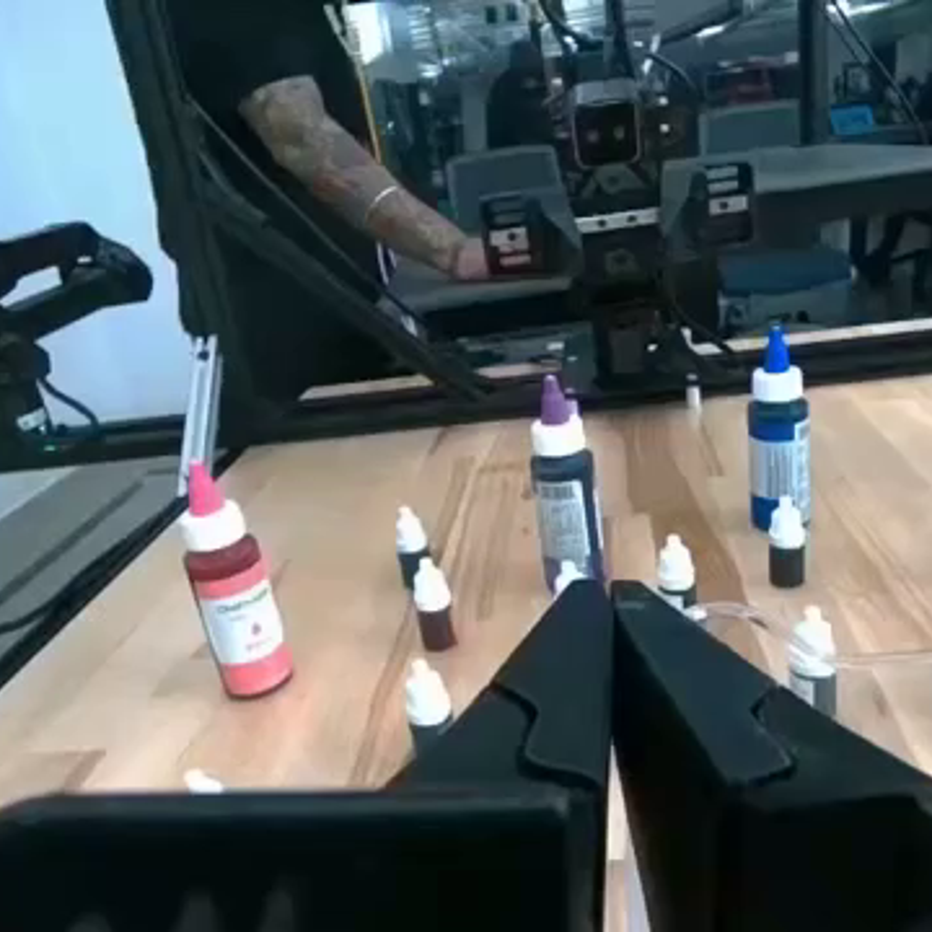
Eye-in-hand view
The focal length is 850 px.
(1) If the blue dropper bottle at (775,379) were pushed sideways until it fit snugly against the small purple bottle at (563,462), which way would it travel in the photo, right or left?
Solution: Left.
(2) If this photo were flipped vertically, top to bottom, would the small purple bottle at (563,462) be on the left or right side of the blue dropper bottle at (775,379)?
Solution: Left.
